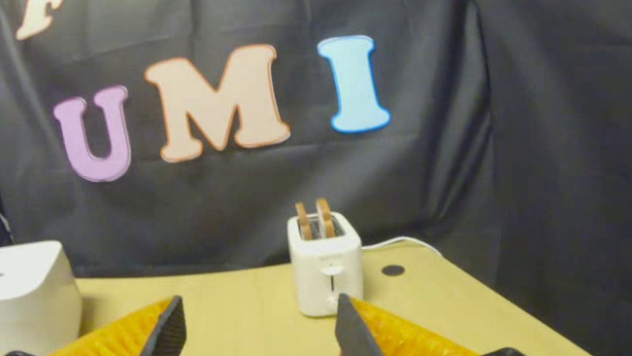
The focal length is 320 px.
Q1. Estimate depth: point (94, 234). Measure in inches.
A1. Somewhere near 30.7 inches.

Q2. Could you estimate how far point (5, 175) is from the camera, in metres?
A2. Roughly 0.635 metres from the viewpoint.

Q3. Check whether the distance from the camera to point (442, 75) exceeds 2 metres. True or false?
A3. false

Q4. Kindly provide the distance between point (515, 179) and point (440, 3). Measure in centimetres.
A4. The distance is about 66.9 centimetres.

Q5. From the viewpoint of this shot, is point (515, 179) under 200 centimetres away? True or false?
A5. true

